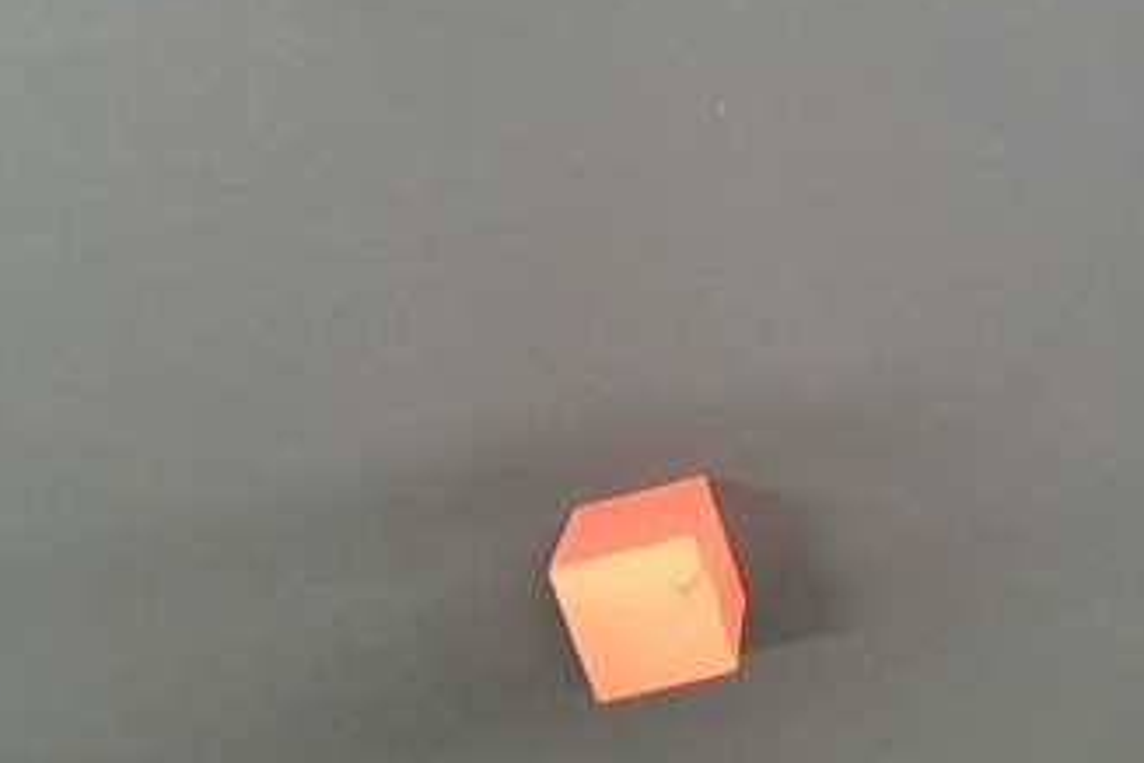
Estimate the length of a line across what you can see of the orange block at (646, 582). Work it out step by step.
Real size ≈ 8.0 cm
Opposite edges: (625, 498), (672, 685)
Size in pixels = √((672 - 625)² + (685 - 498)²) = 193 px
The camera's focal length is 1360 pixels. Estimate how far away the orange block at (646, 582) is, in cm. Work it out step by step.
Depth = focal length · real size / size in pixels = 1360 · 8.0 / 193 = 56.4 cm
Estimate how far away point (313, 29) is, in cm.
52.6
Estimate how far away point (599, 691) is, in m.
0.549
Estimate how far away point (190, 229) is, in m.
0.555
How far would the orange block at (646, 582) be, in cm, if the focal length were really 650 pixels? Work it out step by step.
Depth = focal length · real size / size in pixels = 650 · 8.0 / 193 = 26.9 cm
